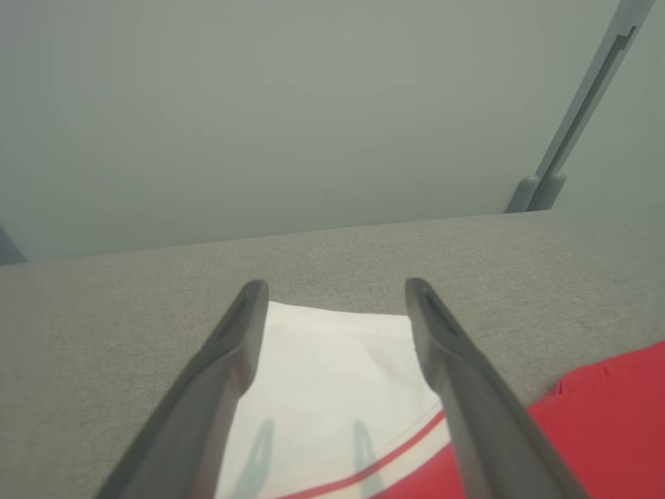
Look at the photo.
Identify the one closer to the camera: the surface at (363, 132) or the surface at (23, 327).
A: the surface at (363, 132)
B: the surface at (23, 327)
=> B: the surface at (23, 327)
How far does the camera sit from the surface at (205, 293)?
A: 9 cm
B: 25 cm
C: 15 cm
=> B: 25 cm
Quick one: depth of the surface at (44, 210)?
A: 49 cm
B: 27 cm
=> A: 49 cm
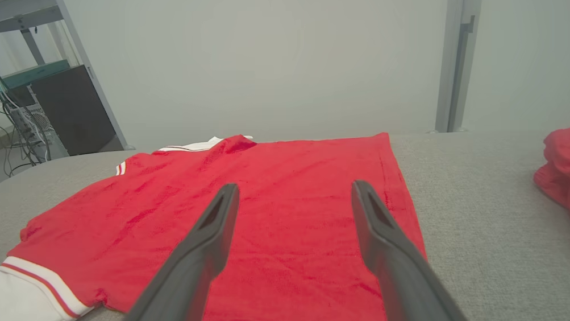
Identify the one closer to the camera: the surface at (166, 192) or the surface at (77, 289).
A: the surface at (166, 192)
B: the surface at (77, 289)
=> B: the surface at (77, 289)
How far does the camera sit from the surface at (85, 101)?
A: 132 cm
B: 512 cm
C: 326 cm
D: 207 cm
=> A: 132 cm
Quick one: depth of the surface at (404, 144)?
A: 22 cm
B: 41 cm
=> B: 41 cm
